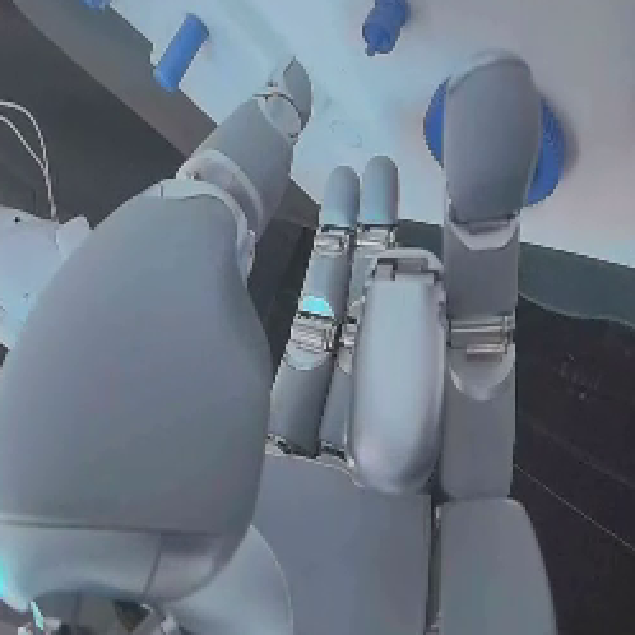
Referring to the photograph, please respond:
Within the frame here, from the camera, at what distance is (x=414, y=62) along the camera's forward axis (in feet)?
0.42

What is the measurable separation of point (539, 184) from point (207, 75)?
221 millimetres

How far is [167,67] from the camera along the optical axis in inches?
6.11

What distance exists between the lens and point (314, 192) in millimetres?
315

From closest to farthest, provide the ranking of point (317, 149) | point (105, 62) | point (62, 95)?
point (317, 149) → point (105, 62) → point (62, 95)

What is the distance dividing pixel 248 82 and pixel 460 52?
0.14 metres

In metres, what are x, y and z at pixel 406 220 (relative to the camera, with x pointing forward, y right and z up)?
(0.257, 0.069, 0.057)

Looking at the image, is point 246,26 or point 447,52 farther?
point 246,26

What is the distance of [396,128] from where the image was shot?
17.3 centimetres

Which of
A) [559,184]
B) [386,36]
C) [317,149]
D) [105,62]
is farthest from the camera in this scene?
[105,62]

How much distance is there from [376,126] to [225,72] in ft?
0.36

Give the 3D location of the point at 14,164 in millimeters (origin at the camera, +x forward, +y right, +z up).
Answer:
(808, -1001, 385)

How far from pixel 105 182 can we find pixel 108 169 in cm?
3.7

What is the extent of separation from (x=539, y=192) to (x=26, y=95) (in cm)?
129.2

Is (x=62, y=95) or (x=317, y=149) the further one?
(x=62, y=95)

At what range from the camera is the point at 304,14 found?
0.435 feet

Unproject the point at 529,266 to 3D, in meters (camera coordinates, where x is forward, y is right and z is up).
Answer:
(0.214, 0.143, 0.022)

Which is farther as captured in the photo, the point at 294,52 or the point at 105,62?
the point at 105,62

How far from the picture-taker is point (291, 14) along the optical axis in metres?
0.14

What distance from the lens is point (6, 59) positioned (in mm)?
688

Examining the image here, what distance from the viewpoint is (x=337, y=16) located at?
0.412 ft

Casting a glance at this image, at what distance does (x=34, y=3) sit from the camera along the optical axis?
353 millimetres

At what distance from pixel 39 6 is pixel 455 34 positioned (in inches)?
25.97
